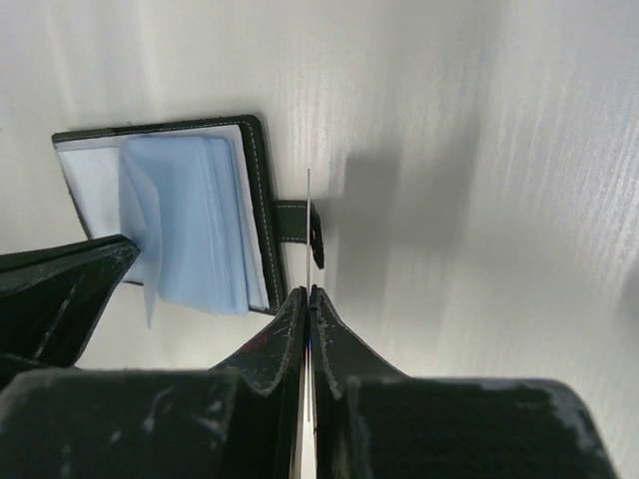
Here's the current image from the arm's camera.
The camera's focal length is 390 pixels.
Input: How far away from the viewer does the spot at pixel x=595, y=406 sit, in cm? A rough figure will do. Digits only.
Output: 15
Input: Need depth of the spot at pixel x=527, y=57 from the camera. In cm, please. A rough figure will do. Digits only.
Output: 12
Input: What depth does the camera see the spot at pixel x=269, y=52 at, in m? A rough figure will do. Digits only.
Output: 0.16
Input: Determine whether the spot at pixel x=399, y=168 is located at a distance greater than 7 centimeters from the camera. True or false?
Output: True.
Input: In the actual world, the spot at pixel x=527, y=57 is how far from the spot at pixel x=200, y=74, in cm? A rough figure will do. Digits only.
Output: 14
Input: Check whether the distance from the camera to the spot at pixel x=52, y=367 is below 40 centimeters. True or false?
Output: True.
